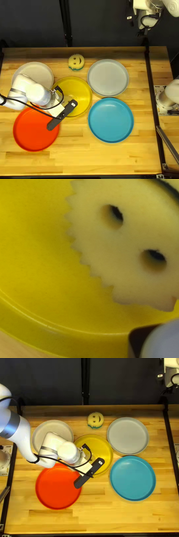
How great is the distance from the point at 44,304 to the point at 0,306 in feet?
0.133

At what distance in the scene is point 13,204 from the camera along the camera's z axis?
230 mm

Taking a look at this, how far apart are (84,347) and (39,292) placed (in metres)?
0.065

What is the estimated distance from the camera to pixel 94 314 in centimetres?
26.7

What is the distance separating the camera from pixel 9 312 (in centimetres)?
27.9

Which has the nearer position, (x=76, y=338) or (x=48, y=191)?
(x=48, y=191)

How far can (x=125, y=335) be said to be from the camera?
269mm

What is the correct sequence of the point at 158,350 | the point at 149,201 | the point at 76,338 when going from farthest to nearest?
the point at 76,338 → the point at 149,201 → the point at 158,350

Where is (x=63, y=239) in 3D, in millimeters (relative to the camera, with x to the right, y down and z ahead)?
(-20, -24, 235)

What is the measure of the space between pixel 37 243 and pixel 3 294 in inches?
2.65

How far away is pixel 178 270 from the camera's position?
165 millimetres

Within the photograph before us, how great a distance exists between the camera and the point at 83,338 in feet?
0.915

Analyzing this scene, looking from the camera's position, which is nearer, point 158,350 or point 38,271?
point 158,350

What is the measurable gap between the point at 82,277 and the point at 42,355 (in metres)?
0.118

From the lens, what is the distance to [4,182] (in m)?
0.222

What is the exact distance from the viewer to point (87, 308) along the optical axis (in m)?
0.265

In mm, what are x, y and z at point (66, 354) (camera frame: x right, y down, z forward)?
(-21, 78, 273)

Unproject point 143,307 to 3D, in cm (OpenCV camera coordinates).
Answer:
(4.6, 3.3, 25.1)

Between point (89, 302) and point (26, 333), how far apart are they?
0.066 metres

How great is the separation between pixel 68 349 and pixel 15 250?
102 mm

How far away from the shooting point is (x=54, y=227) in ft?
0.759

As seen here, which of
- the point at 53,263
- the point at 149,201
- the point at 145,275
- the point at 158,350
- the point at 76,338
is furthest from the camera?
the point at 76,338

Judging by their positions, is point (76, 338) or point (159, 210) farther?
point (76, 338)
